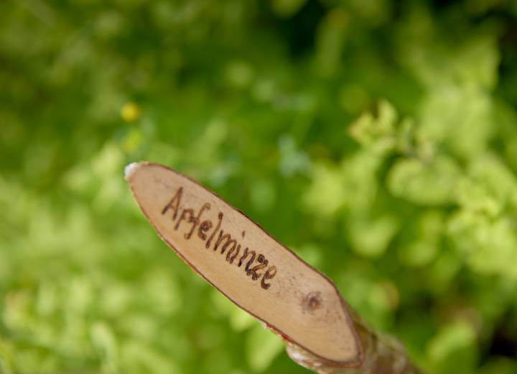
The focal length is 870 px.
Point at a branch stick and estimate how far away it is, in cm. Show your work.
Location: (261, 275)
Endpoints: (128, 169), (414, 372)
Span in pixels = √((414 − 128)² + (372 − 169)²) = 351 px
Real span ≈ 10.5 cm
Distance from the camera = focal length × real span / span in pixels = 870 × 10.5 / 351 = 26.0 cm
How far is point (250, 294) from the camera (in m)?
0.26
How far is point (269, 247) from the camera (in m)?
0.26
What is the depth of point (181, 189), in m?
0.26
